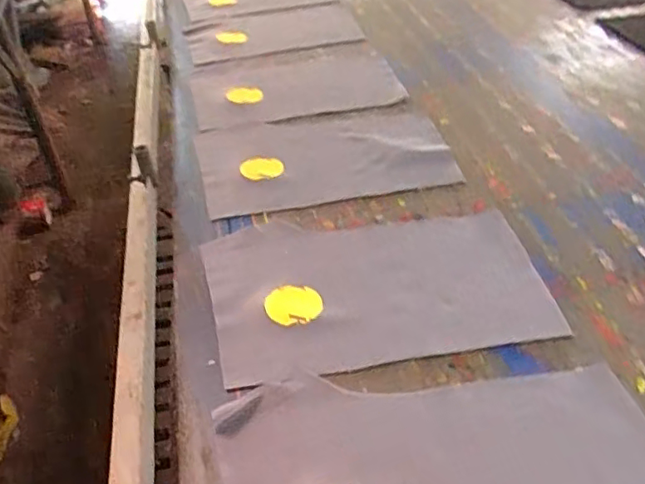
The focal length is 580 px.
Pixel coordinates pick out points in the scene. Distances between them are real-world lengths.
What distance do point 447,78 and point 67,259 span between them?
60.92 inches

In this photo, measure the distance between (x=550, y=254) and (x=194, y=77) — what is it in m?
0.692

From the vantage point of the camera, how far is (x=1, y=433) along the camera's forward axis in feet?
4.738

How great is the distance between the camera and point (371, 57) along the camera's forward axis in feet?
3.527

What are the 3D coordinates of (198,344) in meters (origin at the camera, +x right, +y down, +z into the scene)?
(-0.131, 0.108, 0.606)

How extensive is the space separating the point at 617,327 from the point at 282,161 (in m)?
0.470

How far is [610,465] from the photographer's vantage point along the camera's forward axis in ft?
1.576

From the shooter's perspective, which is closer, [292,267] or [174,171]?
[292,267]

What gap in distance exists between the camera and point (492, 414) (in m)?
0.521

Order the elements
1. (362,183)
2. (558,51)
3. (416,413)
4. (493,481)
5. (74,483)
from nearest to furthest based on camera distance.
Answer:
(493,481) → (416,413) → (362,183) → (558,51) → (74,483)

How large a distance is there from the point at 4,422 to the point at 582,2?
1.756 metres

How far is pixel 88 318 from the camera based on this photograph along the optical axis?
1.911 meters

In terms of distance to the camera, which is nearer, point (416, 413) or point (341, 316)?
point (416, 413)

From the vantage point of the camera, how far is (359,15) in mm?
1245

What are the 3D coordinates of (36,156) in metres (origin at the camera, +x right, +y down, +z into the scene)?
(-1.225, -0.365, 2.413)

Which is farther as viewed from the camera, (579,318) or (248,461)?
(579,318)

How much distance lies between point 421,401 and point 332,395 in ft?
0.267

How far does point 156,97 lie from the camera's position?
1067 millimetres

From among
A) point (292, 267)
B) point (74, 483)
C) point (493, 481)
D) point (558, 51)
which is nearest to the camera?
point (493, 481)

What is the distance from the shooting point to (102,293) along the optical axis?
1.977m

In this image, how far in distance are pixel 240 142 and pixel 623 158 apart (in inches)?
21.31

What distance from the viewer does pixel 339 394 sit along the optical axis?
548 millimetres

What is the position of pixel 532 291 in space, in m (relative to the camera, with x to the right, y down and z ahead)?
(0.221, 0.052, 0.631)
